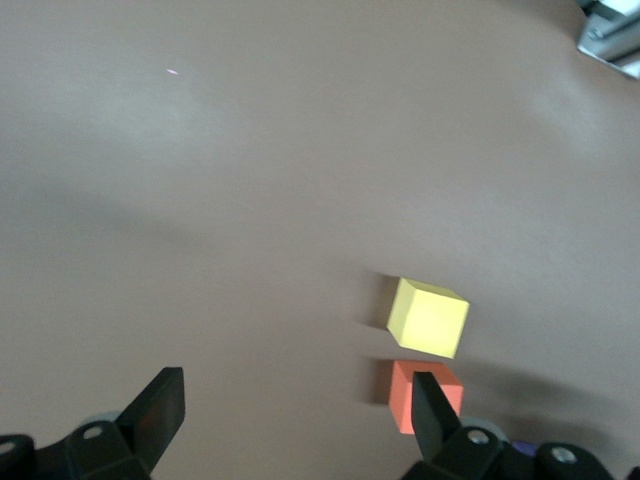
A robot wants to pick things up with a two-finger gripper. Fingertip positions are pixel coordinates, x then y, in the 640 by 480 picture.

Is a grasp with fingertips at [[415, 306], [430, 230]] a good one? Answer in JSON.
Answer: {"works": false, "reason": "finger_hits_object"}

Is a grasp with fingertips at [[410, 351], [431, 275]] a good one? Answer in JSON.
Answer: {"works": true}

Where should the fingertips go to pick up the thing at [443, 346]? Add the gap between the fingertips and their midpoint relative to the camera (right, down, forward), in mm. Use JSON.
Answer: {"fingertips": [[416, 352], [436, 277]], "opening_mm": 88, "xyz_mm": [116, 80, 435]}

